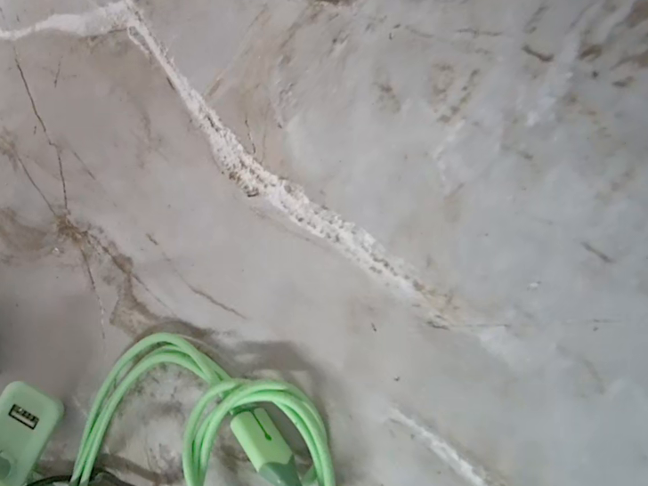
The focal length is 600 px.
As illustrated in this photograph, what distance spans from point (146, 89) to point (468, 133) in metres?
0.142

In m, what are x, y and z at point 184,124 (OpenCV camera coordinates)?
(-0.060, -0.047, 0.248)

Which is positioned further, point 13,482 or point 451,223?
point 13,482

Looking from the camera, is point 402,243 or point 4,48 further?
point 4,48

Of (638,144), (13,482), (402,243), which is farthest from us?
(13,482)

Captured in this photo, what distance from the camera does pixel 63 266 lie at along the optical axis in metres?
0.279

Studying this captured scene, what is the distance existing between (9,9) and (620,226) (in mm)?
312

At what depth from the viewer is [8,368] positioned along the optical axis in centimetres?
29.6

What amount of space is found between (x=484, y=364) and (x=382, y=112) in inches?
3.18

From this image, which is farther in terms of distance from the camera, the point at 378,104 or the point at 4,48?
the point at 4,48

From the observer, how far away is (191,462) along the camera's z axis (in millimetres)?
212

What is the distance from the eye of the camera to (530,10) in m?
0.190

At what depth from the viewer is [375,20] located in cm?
21.1

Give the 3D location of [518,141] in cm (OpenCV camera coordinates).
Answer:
(5.3, -2.7, 18.9)

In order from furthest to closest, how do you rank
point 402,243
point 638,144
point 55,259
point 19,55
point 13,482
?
point 19,55 > point 55,259 > point 13,482 > point 402,243 > point 638,144

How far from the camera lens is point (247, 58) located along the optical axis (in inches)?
9.24

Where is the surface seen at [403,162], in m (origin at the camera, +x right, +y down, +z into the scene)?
(0.023, -0.024, 0.204)

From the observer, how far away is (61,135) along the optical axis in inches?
11.25

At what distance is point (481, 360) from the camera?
0.621 feet

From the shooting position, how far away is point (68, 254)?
27.8 cm

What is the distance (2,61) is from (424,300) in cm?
26.8

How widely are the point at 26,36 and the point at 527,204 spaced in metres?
0.267

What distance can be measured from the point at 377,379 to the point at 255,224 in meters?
0.069
